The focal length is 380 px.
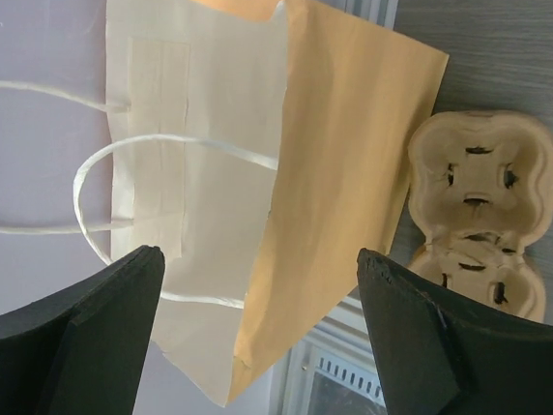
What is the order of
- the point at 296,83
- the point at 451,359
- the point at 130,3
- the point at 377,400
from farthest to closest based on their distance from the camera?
the point at 377,400 → the point at 130,3 → the point at 296,83 → the point at 451,359

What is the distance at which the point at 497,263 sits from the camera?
30.3 centimetres

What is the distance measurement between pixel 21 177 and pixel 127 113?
0.069 metres

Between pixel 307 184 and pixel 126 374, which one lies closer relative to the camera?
pixel 126 374

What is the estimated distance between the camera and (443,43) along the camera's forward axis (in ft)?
1.146

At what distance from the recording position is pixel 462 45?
0.342 m

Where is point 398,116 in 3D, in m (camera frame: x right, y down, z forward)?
(0.091, -0.068, 0.283)

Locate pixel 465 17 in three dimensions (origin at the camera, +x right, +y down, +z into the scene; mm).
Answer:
(168, -168, 336)

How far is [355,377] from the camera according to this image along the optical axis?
0.488 m

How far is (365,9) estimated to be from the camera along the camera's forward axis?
1.250ft

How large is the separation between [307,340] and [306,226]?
1.160 ft

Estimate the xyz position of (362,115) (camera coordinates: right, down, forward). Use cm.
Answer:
(5.1, -5.5, 22.7)

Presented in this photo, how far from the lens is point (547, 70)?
12.37 inches

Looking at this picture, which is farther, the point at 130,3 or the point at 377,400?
the point at 377,400

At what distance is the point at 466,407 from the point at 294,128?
0.124 m

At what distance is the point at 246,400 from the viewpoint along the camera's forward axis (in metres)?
0.517

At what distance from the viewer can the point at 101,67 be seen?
21.3 cm

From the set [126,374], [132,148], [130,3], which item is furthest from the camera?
[132,148]

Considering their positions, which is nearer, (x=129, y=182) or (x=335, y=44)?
(x=335, y=44)

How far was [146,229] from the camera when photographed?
26.2 centimetres

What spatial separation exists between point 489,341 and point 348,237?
214 mm

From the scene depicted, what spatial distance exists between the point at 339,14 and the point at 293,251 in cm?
11.9

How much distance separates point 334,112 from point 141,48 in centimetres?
12.5
